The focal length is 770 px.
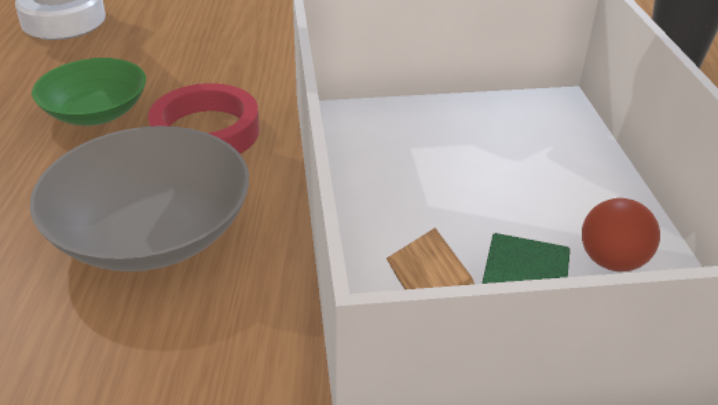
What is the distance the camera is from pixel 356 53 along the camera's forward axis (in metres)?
0.742

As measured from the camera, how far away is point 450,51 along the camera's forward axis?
754 mm

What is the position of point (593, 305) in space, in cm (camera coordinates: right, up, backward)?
(12.6, -5.5, -41.6)

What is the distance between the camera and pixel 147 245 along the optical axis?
59.7 cm

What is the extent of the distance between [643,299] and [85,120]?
51.4 centimetres

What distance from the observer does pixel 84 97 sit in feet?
2.519

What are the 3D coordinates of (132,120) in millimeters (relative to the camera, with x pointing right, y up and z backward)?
(-221, 80, -743)

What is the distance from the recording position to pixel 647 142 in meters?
0.663

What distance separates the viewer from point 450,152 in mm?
703

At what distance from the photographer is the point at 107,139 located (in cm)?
63.9

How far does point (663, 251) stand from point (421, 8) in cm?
30.7

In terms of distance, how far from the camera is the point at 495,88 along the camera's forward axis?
0.788 metres

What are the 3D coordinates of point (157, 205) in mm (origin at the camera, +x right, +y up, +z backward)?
(-168, -3, -635)

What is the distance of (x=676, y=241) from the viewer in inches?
24.10
